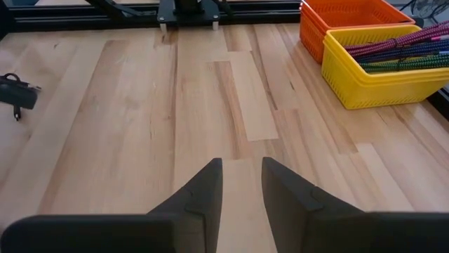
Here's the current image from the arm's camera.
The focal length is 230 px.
<question>Quick sanity check: is the yellow basket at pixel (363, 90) closer than 100 millimeters to the end effector tips?</question>
<answer>no</answer>
